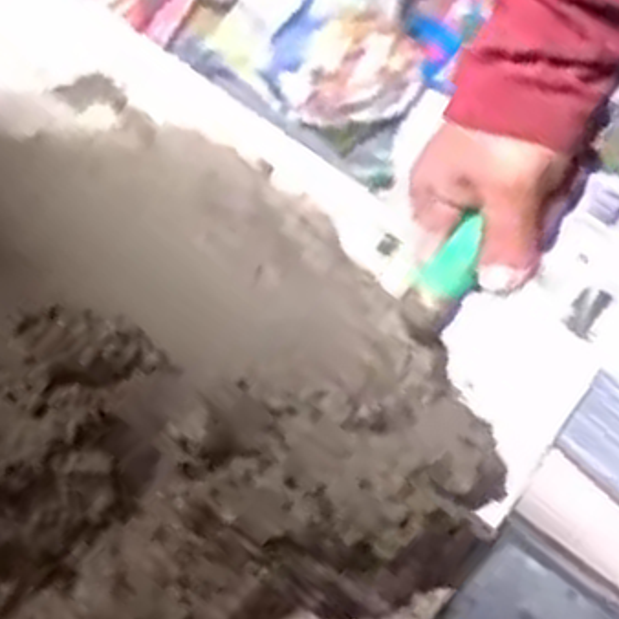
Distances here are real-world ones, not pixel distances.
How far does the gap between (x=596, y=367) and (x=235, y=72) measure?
2.863ft

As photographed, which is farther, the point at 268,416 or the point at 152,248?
the point at 152,248

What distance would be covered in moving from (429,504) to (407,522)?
1.6cm

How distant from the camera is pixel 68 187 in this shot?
47.00 inches

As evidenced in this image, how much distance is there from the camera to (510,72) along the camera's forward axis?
621mm

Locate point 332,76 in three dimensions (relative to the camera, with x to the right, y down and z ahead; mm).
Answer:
(42, -445, 2692)

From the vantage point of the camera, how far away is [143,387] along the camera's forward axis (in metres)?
1.051

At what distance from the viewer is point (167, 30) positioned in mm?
2625

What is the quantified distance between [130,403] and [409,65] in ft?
6.097

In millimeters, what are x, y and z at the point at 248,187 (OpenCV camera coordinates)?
(-55, -109, 1255)

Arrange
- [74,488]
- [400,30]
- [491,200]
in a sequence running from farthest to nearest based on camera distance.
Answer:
1. [400,30]
2. [74,488]
3. [491,200]

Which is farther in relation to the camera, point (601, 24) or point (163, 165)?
point (163, 165)

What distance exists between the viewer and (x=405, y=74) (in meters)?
2.769

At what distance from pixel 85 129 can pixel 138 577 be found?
74.9 cm

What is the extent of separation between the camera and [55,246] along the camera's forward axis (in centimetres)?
114.7

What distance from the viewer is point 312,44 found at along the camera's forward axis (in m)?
2.682

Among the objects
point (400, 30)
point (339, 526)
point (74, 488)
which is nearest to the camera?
point (339, 526)

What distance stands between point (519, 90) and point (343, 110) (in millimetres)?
2131

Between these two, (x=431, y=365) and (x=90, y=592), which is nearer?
(x=90, y=592)

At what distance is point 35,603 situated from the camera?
0.935 metres

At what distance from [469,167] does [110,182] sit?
63.1 centimetres

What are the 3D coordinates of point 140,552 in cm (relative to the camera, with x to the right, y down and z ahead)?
(-7.0, 10.0, 57.2)

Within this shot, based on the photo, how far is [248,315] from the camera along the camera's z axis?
3.737ft
